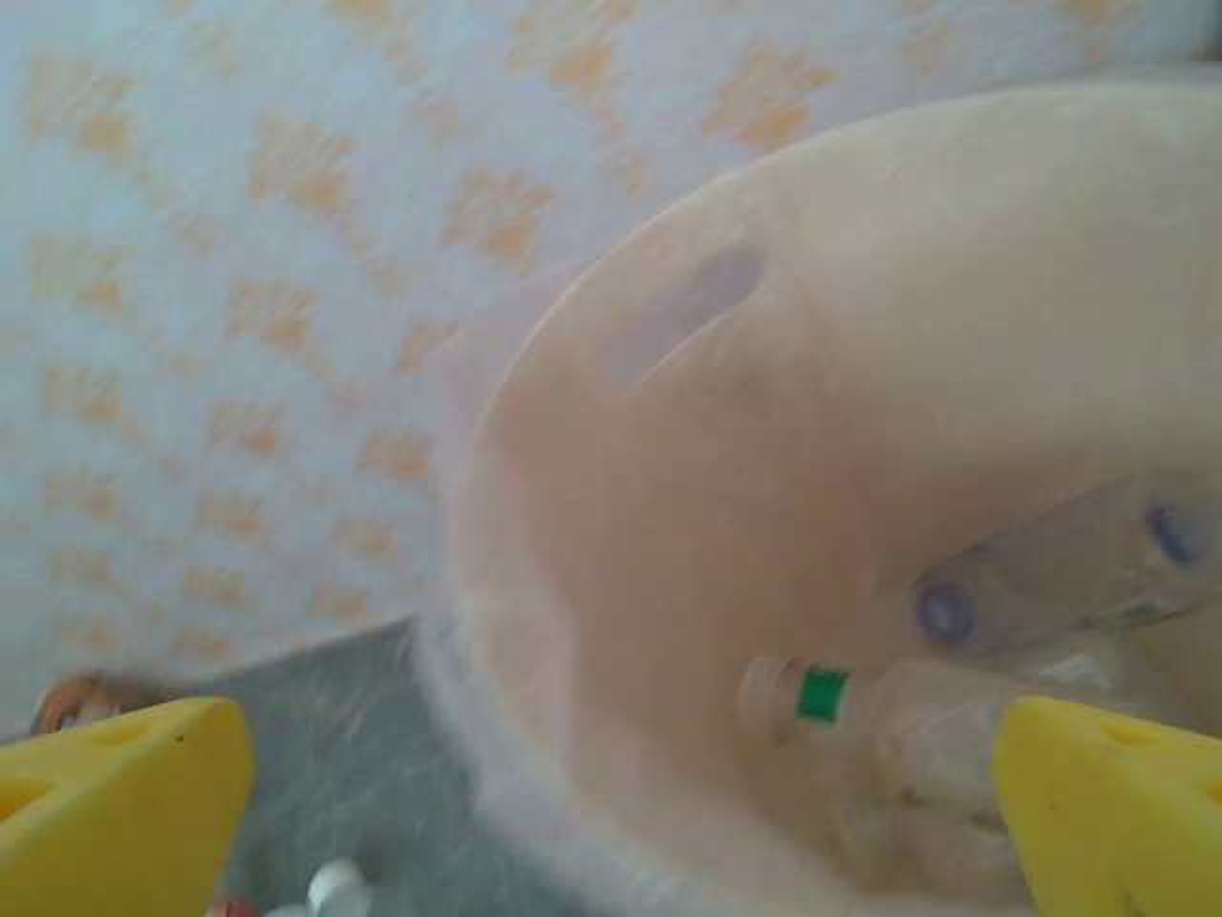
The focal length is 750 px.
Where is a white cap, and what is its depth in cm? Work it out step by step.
Location: (337, 887)
Opposite edges: (310, 888), (367, 888)
Apparent size = 367 - 310 = 57 px
Actual size ~ 3.5 cm
Distance from the camera = focal length * actual size / apparent size = 750 * 3.5 / 57 = 46.1 cm
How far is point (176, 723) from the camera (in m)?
0.081
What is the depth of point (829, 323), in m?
0.330
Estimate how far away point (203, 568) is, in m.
0.572
